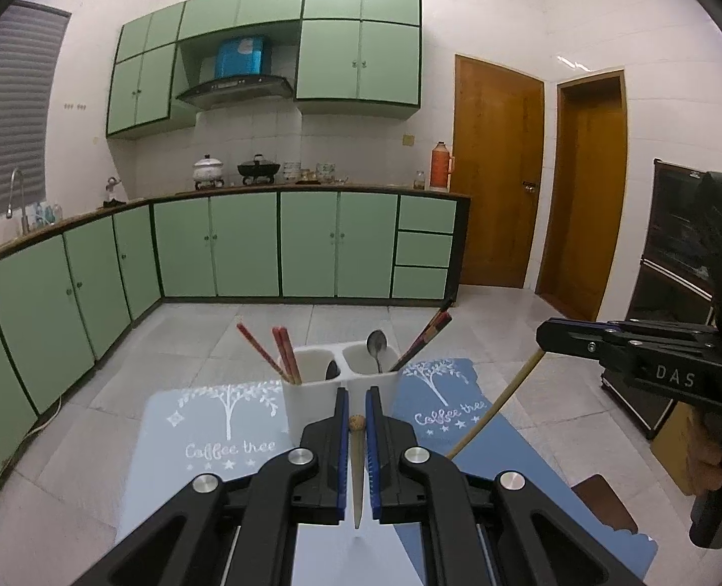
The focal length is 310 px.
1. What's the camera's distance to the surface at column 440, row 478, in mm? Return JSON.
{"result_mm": 63}
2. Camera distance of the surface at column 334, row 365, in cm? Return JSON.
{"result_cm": 36.2}
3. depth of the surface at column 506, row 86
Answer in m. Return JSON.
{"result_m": 2.007}
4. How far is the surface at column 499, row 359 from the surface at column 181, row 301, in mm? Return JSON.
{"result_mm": 2160}
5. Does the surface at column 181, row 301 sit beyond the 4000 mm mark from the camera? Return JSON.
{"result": false}
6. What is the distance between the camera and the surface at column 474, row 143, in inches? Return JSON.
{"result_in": 87.2}
